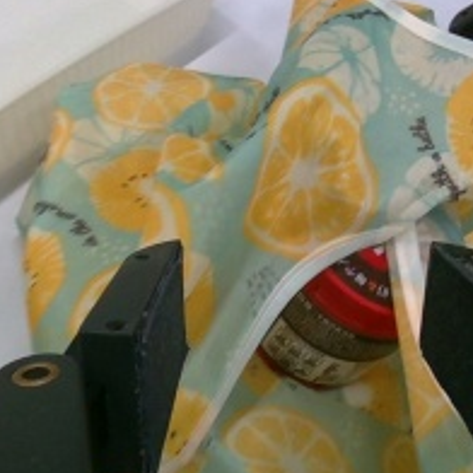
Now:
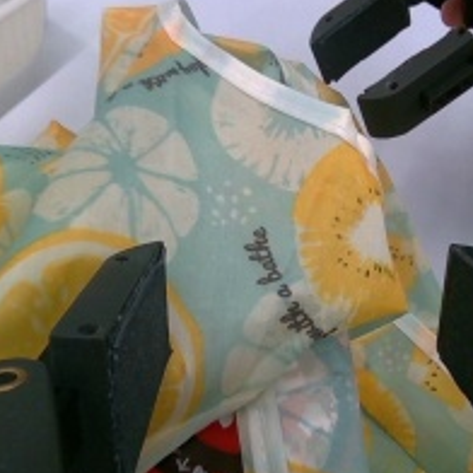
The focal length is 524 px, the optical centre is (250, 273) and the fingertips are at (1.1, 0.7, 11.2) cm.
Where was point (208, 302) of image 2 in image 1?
[382, 158]
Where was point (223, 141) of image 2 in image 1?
[397, 62]
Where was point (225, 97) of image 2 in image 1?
[400, 35]
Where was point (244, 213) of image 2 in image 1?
[410, 107]
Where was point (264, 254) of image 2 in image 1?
[423, 132]
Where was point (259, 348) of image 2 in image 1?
[415, 191]
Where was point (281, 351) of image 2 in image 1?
[427, 198]
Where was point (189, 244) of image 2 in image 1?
[374, 120]
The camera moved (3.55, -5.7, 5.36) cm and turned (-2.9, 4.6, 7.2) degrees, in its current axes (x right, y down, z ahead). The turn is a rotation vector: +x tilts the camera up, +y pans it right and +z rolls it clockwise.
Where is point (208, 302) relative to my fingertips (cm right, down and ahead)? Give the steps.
In image 1: (382, 158)
Lens distortion: small
Corrected for the turn = (382, 158) rotated by (2.9, -4.6, -7.2) degrees = (323, 119)
Parallax in y = 119 - 302 = -183 px
Pixels from centre = 119 - 273 = -154 px
Depth = (focal length * move down - pixels from centre * move ahead) / parallax = (524 * (-5.7) - (-154) * 5.36) / (-183) = (-2986.8 - (-825.44)) / (-183) = -2161.36 / (-183) = 11.8 cm
Right of the camera = (x - centre x) * depth / focal length = (208 - 250) * 11.8 / 524 = -0.9 cm
Down from the camera = (y - centre y) * depth / focal length = (302 - 273) * 11.8 / 524 = 0.7 cm
Offset = (right, down, depth) - fingertips = (-0.9, 0.7, 11.8) - (1.1, 0.7, 11.2) = (-2.0, 0.0, 0.6) cm
Between the fingers? maybe
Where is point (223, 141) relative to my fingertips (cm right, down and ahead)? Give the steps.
In image 1: (397, 62)
Lens distortion: small
Corrected for the turn = (397, 62) rotated by (2.9, -4.6, -7.2) degrees = (326, 20)
Parallax in y = 20 - 141 = -121 px
Pixels from centre = 20 - 273 = -253 px
Depth = (focal length * move down - pixels from centre * move ahead) / parallax = (524 * (-5.7) - (-253) * 5.36) / (-121) = (-2986.8 - (-1356.08)) / (-121) = -1630.72 / (-121) = 13.5 cm
Right of the camera = (x - centre x) * depth / focal length = (223 - 250) * 13.5 / 524 = -0.7 cm
Down from the camera = (y - centre y) * depth / focal length = (141 - 273) * 13.5 / 524 = -3.4 cm
Offset = (right, down, depth) - fingertips = (-0.7, -3.4, 13.5) - (1.1, 0.7, 11.2) = (-1.8, -4.1, 2.3) cm
Between the fingers? no
